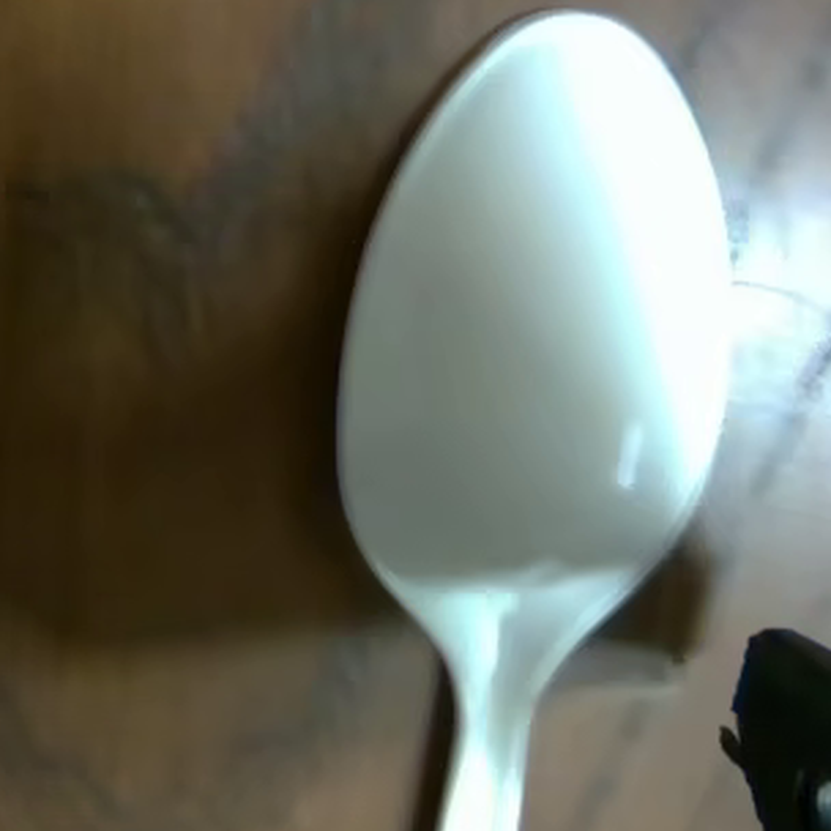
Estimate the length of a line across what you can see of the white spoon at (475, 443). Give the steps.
Actual size ≈ 3.9 cm
Edges: (340, 435), (711, 457)
Size in the image = √((711 − 340)² + (457 − 435)²) = 372 px
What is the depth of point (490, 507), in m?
0.091
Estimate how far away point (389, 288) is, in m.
0.082
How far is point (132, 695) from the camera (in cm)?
10.1
